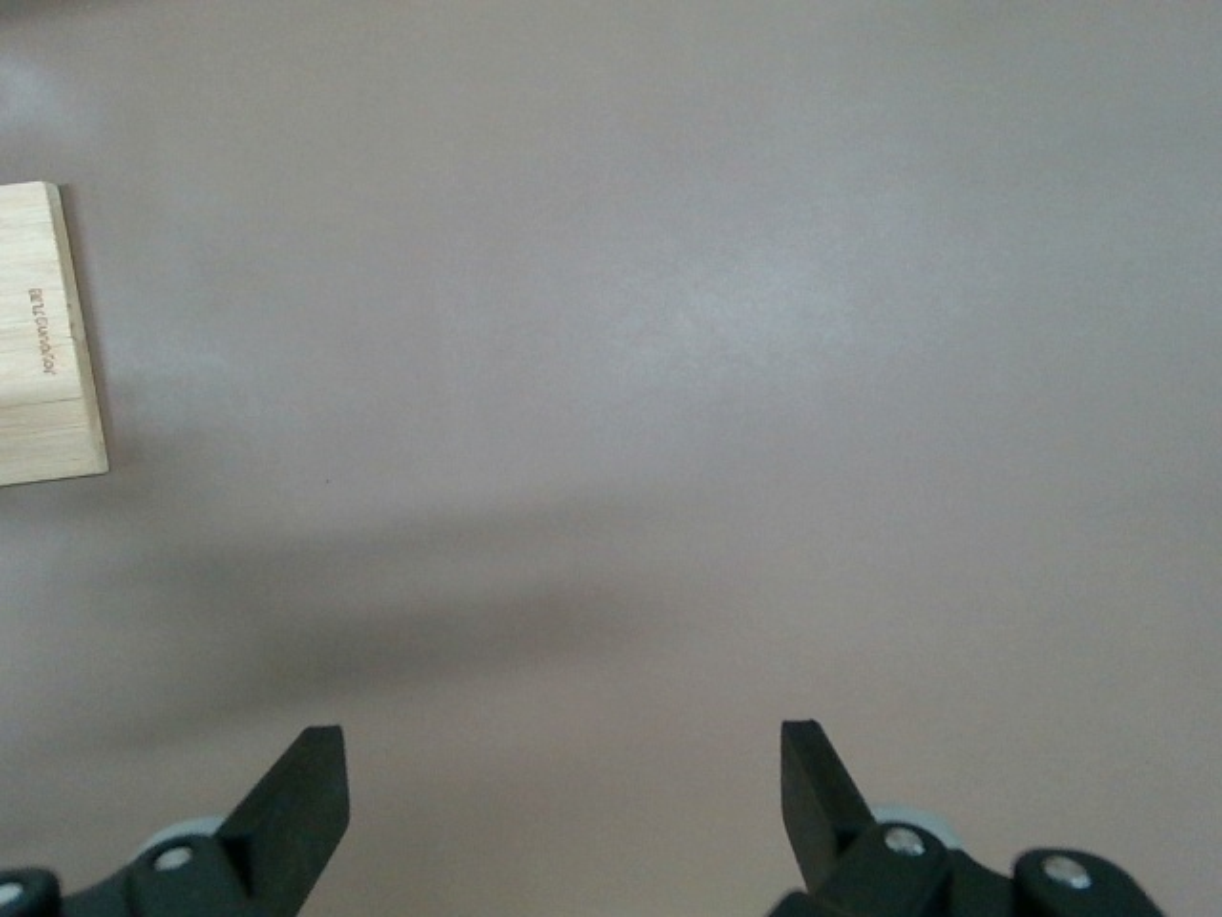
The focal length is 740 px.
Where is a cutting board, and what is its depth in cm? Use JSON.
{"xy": [48, 400], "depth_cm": 60.1}
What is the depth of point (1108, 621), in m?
0.610
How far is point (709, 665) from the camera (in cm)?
62.4
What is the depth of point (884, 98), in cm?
57.2
